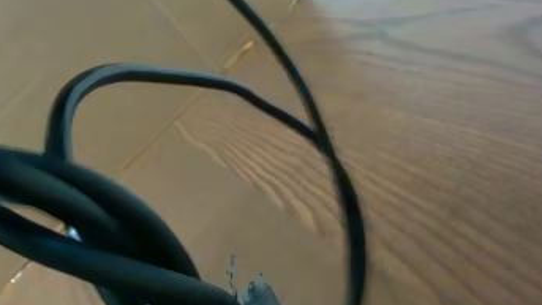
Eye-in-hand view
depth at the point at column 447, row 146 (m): 0.437
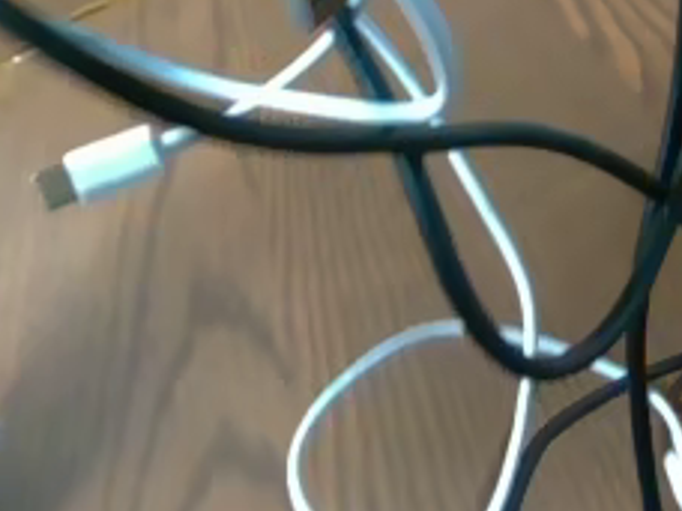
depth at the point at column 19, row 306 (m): 0.550
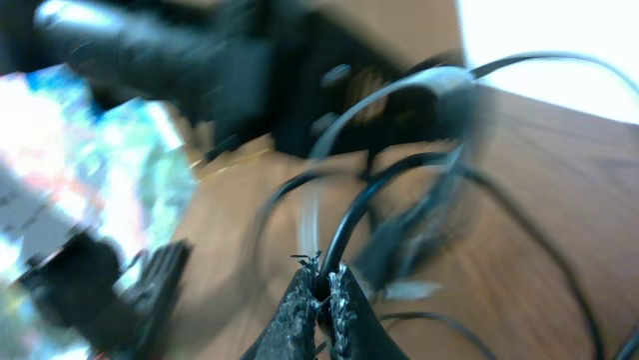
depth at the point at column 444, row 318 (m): 0.313
